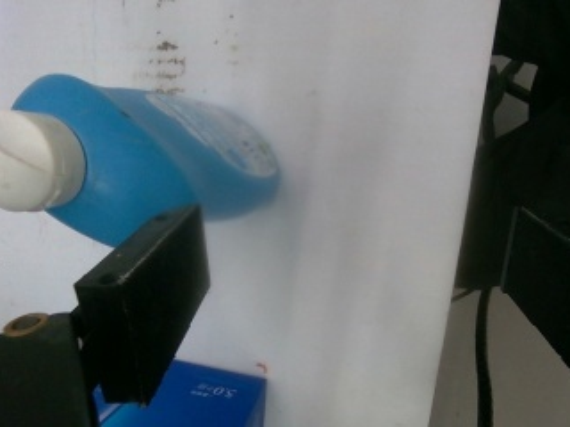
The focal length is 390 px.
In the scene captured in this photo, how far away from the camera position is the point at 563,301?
7.6 cm

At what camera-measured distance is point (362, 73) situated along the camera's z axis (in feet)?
0.902

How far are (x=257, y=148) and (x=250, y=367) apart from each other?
0.191 metres

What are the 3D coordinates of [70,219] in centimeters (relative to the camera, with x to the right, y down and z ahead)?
(-7.7, 0.2, 14.5)

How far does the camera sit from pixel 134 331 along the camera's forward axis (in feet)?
0.243

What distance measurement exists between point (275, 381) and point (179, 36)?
293mm

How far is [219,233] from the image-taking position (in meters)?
0.323

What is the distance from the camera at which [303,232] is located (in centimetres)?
30.6

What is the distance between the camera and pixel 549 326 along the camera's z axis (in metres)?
0.081

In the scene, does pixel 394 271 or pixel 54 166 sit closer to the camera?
pixel 54 166

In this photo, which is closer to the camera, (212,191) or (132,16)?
(212,191)

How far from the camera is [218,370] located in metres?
0.343

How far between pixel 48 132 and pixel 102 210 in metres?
0.031

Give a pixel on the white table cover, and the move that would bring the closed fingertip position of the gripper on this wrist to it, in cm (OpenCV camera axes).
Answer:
[367,134], offset (4.2, -6.6, 16.9)

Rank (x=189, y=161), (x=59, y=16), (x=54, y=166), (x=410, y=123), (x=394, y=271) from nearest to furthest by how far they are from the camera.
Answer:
1. (x=54, y=166)
2. (x=189, y=161)
3. (x=410, y=123)
4. (x=394, y=271)
5. (x=59, y=16)

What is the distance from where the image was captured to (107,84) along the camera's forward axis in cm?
32.4

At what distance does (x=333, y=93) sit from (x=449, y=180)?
10.6 centimetres

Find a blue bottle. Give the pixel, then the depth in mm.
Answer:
[161,164], 155 mm

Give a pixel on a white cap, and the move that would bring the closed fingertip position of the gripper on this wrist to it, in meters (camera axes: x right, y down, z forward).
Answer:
(8, 161), offset (-0.102, -0.023, 0.011)

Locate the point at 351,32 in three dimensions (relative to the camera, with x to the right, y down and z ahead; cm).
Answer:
(4.8, -12.9, 27.2)
